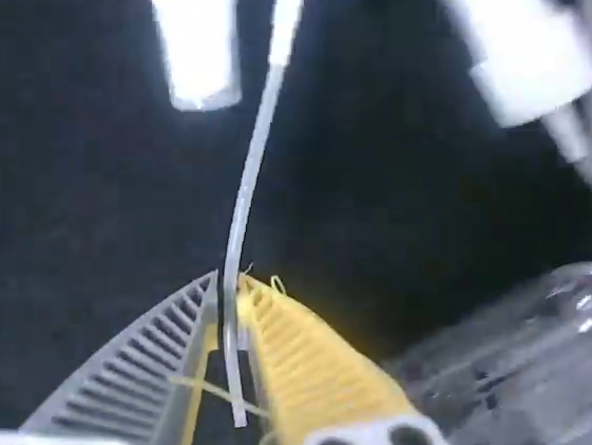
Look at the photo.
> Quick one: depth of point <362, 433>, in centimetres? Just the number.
7.9
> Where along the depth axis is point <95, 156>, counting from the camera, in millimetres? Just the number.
130
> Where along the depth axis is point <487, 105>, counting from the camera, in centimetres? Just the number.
12.9
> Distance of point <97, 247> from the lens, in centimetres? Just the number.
14.1
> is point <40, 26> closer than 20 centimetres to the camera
yes
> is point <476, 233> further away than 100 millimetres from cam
yes
